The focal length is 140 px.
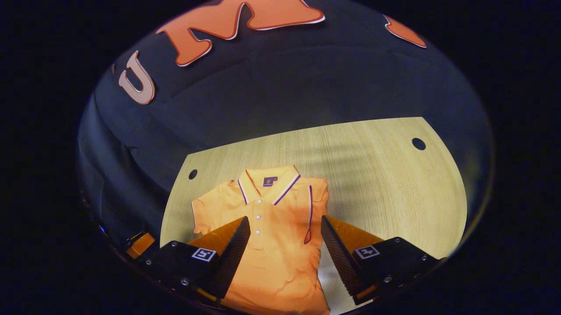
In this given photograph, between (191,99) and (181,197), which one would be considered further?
(181,197)

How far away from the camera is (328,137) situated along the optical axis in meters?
0.406

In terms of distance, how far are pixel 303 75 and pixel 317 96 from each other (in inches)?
3.16

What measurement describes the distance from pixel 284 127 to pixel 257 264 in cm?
45.6

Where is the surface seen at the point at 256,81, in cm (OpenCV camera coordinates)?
(-6.2, -22.3, 29.1)

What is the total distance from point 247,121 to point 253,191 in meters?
0.250

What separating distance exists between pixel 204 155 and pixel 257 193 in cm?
35.9

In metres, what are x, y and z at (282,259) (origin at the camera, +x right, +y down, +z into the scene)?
(0.003, 0.235, 0.227)

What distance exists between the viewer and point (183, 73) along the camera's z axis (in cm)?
22.8

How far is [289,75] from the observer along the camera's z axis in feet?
0.897

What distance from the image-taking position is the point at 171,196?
0.455 m

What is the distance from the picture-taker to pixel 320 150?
15.22 inches

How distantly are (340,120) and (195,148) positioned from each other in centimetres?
61.9

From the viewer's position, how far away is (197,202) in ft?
1.278

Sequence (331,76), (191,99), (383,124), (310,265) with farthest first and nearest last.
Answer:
(383,124) → (191,99) → (331,76) → (310,265)

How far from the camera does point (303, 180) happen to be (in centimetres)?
33.7

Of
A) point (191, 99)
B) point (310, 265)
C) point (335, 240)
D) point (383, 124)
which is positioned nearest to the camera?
point (335, 240)

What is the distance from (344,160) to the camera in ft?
1.121

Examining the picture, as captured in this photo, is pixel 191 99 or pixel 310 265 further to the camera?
pixel 191 99

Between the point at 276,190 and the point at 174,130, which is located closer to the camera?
the point at 276,190

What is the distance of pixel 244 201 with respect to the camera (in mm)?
343

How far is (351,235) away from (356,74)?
14.52 inches

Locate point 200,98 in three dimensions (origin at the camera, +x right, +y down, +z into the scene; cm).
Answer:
(-23.8, -21.1, 32.5)
